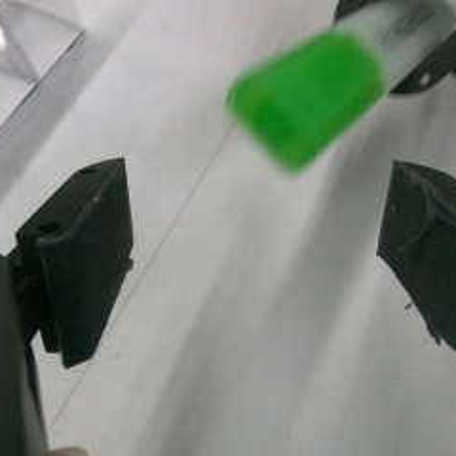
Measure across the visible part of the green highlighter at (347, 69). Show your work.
Actual size ≈ 2.2 cm
Edges: (318, 36), (375, 99)
Size in pixels = sqrt((375 - 318)^2 + (99 - 36)^2) = 85 px
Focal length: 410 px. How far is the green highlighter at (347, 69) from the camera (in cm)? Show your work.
Depth = focal length * actual size / size in pixels = 410 * 2.2 / 85 = 10.6 cm
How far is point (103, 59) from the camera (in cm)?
21.4
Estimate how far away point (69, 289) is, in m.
0.08
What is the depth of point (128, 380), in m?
0.15
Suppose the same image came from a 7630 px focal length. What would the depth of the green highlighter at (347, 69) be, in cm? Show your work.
Depth = focal length * actual size / size in pixels = 7630 * 2.2 / 85 = 197.5 cm
